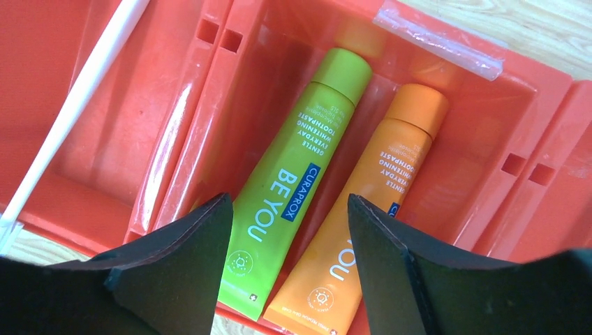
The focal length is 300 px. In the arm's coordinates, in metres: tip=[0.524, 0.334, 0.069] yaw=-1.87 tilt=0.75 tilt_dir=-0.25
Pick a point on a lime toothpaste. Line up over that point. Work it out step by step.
Lime toothpaste: pixel (300, 160)
Where the gripper would land: (281, 201)
Offset right in the image ≈ 0.009 m
Offset up in the image ≈ 0.021 m
Image right, in the arm's axes = (cos(yaw), sin(yaw)) = (cos(-1.87), sin(-1.87)) = (-0.295, -0.956)
Image up, in the arm's axes = (-sin(yaw), cos(yaw)) = (0.956, -0.295)
Move = offset right × image right + offset up × image up = 0.009 × (-0.295, -0.956) + 0.021 × (0.956, -0.295) = (0.017, -0.015) m
Target = tip + move = (0.524, 0.334) + (0.017, -0.015) = (0.541, 0.319) m
Distance to move = √(0.017² + (-0.015)²) = 0.023 m
Already lined up (within 0.02 m)? 0.023 ≥ 0.02, so no
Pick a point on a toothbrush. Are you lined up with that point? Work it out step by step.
Toothbrush: pixel (77, 98)
Where the gripper would land: (281, 201)
Offset right in the image ≈ -0.113 m
Offset up in the image ≈ 0.055 m
Image right, in the arm's axes = (cos(yaw), sin(yaw)) = (cos(-1.87), sin(-1.87)) = (-0.295, -0.956)
Image up, in the arm's axes = (-sin(yaw), cos(yaw)) = (0.956, -0.295)
Move = offset right × image right + offset up × image up = -0.113 × (-0.295, -0.956) + 0.055 × (0.956, -0.295) = (0.086, 0.092) m
Target = tip + move = (0.524, 0.334) + (0.086, 0.092) = (0.610, 0.426) m
Distance to move = √(0.086² + 0.092²) = 0.126 m
Lined up (within 0.02 m)? 0.126 ≥ 0.02, so no
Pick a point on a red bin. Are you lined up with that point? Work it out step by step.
Red bin: pixel (174, 125)
Where the gripper would land: (281, 201)
Offset right in the image ≈ -0.038 m
Offset up in the image ≈ 0.038 m
Image right, in the arm's axes = (cos(yaw), sin(yaw)) = (cos(-1.87), sin(-1.87)) = (-0.295, -0.956)
Image up, in the arm's axes = (-sin(yaw), cos(yaw)) = (0.956, -0.295)
Move = offset right × image right + offset up × image up = -0.038 × (-0.295, -0.956) + 0.038 × (0.956, -0.295) = (0.048, 0.025) m
Target = tip + move = (0.524, 0.334) + (0.048, 0.025) = (0.572, 0.359) m
Distance to move = √(0.048² + 0.025²) = 0.054 m
Lined up (within 0.02 m)? 0.054 ≥ 0.02, so no
